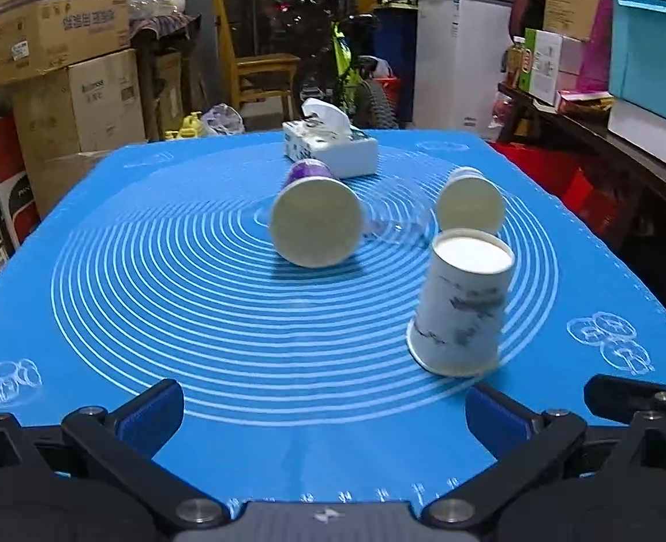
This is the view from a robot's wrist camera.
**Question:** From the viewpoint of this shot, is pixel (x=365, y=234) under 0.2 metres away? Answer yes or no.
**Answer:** No.

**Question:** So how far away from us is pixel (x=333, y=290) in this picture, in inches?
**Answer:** 13.7 inches from the camera.

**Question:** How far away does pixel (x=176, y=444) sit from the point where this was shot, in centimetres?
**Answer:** The depth is 22.3 centimetres.

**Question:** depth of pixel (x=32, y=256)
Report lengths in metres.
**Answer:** It's about 0.399 metres away.

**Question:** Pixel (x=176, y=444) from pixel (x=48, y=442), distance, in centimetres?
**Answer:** Straight line: 15.9 centimetres.

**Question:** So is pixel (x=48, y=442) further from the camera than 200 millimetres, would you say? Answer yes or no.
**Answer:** No.

